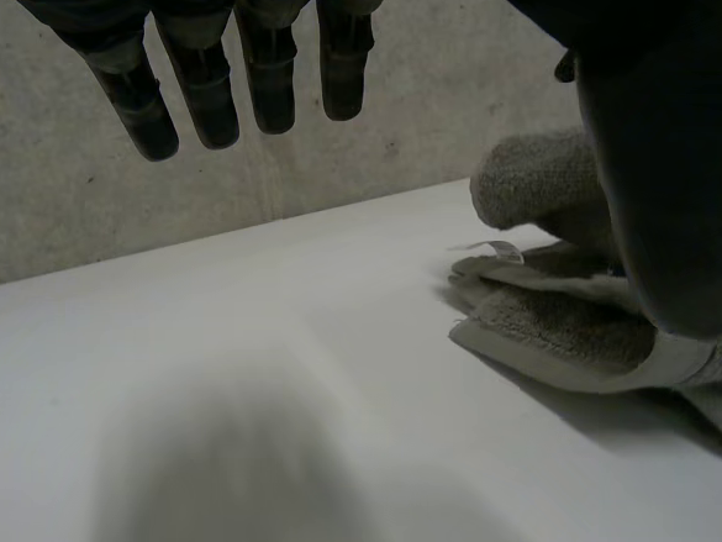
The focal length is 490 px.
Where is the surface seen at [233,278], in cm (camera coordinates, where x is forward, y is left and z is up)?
(46.8, 12.3, -0.7)

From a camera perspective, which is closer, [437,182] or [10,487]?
[10,487]

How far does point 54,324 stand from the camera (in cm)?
40.2

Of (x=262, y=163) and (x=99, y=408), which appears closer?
(x=99, y=408)

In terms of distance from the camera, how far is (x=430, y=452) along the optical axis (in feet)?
0.693

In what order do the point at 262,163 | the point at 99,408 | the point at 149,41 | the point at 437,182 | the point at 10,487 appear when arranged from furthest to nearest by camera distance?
the point at 437,182
the point at 262,163
the point at 149,41
the point at 99,408
the point at 10,487

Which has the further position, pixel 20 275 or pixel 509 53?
pixel 509 53

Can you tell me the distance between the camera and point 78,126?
57.4 centimetres

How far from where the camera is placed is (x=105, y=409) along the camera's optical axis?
267mm

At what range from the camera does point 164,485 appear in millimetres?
208

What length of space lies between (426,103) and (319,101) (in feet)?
0.592

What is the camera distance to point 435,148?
0.794 meters

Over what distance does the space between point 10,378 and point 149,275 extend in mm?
206

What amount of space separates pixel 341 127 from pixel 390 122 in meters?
0.083

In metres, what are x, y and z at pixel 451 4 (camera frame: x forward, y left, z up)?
(0.745, -0.137, 0.407)

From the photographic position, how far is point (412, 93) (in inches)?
29.68

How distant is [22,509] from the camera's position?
0.202 metres

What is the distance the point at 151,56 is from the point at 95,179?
0.164 meters

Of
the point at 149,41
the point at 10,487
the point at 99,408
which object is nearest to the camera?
the point at 10,487

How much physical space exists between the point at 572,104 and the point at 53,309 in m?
0.887

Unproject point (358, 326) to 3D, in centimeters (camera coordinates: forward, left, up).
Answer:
(33.4, 0.2, -3.8)

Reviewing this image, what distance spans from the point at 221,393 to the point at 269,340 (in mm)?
63

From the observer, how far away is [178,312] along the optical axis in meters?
0.390
